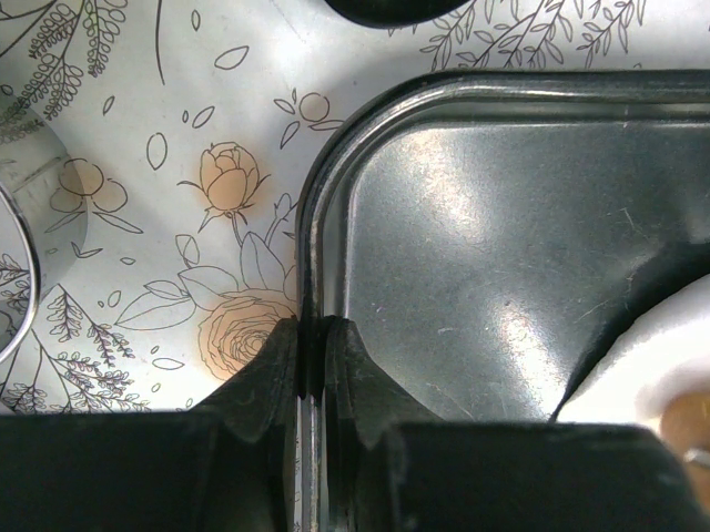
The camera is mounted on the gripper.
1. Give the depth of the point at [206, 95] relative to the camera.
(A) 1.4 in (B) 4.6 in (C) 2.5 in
B
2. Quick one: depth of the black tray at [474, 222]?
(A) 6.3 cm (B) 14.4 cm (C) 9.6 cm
B
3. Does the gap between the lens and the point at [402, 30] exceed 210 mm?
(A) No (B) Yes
A
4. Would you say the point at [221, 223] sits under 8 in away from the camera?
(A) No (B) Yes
B
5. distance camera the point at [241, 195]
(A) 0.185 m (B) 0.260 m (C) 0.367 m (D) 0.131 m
D
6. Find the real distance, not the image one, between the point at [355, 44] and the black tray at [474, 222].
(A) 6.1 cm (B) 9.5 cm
A
